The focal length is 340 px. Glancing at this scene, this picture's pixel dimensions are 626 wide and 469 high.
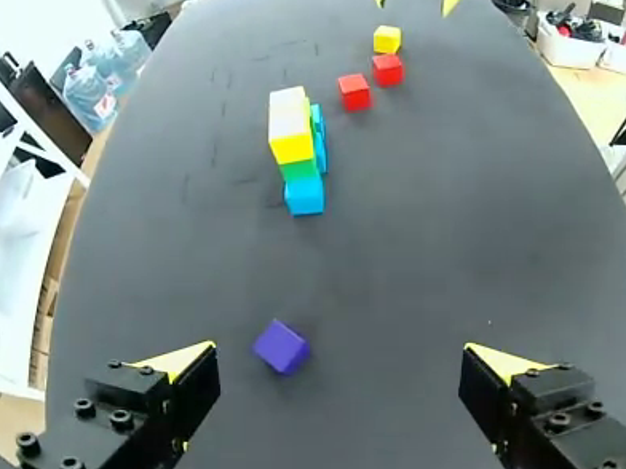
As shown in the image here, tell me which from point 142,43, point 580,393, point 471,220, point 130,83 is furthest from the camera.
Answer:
point 130,83

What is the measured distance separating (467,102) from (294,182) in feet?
0.770

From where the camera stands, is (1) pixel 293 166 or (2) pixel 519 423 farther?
(1) pixel 293 166

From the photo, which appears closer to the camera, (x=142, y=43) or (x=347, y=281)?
(x=347, y=281)

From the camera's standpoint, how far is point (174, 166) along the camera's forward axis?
0.389 m

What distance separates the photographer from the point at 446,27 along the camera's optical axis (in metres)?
0.433

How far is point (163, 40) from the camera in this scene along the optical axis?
1.952ft

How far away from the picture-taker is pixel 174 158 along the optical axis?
39.7 cm

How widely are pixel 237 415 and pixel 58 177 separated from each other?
1.860 meters

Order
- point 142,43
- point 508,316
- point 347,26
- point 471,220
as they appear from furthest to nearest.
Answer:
point 142,43 > point 347,26 > point 471,220 > point 508,316

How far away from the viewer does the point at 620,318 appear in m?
0.206

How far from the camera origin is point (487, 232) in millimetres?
276

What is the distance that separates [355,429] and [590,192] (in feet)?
1.085

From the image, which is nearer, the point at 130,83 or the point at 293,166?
the point at 293,166

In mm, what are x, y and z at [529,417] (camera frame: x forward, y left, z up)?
(58, -50, -44)

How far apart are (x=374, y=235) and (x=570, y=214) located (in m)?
0.205

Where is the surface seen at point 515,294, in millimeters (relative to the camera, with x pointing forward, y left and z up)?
(246, -170, -52)

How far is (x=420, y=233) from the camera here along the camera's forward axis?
0.289m

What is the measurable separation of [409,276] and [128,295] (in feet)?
0.935

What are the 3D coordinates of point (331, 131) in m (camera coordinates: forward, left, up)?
(0.364, -0.020, 0.115)

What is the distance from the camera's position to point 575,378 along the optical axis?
6.1 cm

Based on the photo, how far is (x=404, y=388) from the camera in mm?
233

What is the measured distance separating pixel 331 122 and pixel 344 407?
0.297 meters
